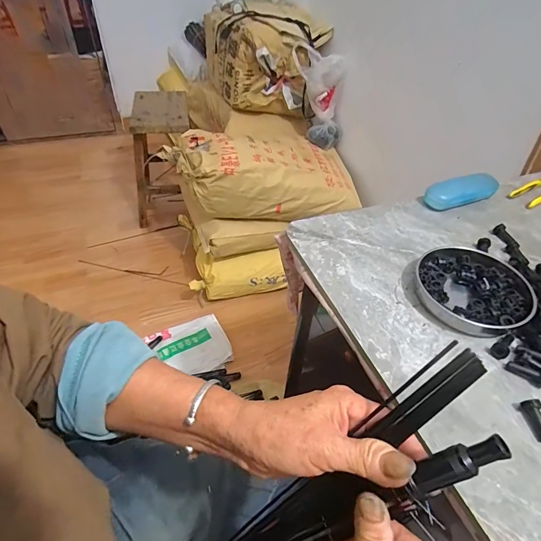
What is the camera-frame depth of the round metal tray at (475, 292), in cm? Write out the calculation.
Edges: (417, 261), (530, 321)
Physical size across the line of sight ≈ 16.6 cm
Apparent size = √((530 - 417)² + (321 - 261)²) = 128 px
Focal length ≈ 360 px
Depth = focal length × physical size / apparent size = 360 × 16.6 / 128 = 46.7 cm
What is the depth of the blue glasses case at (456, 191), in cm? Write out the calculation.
Edges: (423, 202), (497, 181)
Physical size across the line of sight ≈ 13.8 cm
Apparent size = √((497 - 423)² + (202 - 181)²) = 77 px
Depth = focal length × physical size / apparent size = 360 × 13.8 / 77 = 64.5 cm
